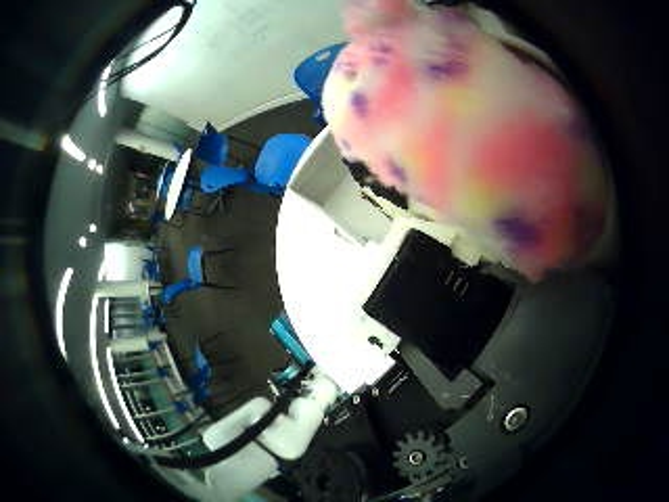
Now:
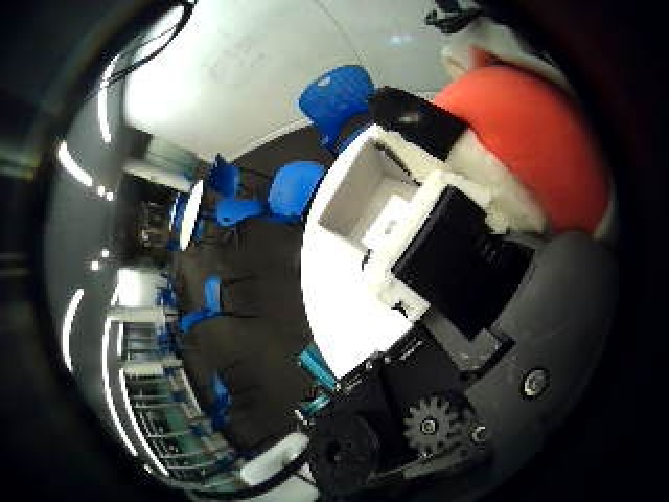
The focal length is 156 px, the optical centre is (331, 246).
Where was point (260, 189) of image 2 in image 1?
[247, 157]
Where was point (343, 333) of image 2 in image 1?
[311, 300]
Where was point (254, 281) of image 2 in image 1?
[236, 252]
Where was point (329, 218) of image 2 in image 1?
[301, 184]
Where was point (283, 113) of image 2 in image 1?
[279, 85]
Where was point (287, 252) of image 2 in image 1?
[270, 220]
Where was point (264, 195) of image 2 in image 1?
[250, 164]
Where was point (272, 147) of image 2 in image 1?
[264, 118]
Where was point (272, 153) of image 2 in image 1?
[263, 124]
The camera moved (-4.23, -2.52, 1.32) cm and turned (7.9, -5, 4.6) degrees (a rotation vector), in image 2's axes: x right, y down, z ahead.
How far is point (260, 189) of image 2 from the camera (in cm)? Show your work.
Match in image 1: (247, 157)
Lens distortion: too large to triangulate
Estimated depth ≈ 225.4 cm
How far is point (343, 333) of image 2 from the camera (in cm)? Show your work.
Match in image 1: (311, 300)
Lens distortion: too large to triangulate
Estimated depth ≈ 41.3 cm
